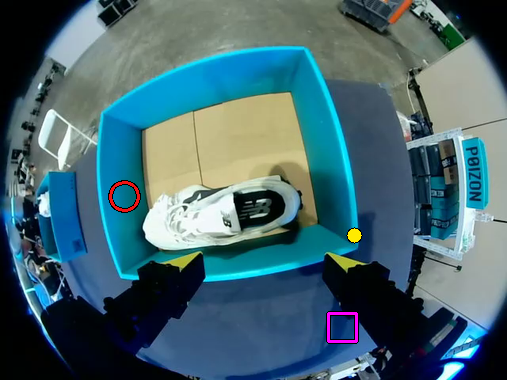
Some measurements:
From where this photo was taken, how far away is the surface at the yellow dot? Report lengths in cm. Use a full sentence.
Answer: Judging by eye, the surface at the yellow dot is 18.6 centimeters from the camera.
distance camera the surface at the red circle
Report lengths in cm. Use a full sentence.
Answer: Looking through the camera, the surface at the red circle is about 23.4 centimeters away.
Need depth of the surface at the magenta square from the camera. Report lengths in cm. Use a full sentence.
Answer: Judging by eye, the surface at the magenta square is 33.5 centimeters from the camera.
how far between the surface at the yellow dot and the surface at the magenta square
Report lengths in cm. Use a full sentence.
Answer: The actual distance between the surface at the yellow dot and the surface at the magenta square is close to 39.0 centimeters.
